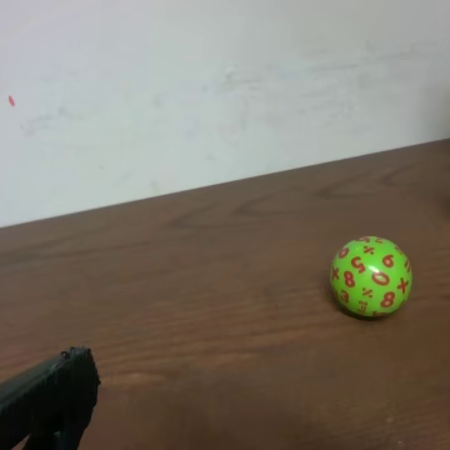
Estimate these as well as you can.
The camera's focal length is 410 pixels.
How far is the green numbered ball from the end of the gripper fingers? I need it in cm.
Roughly 22.5cm

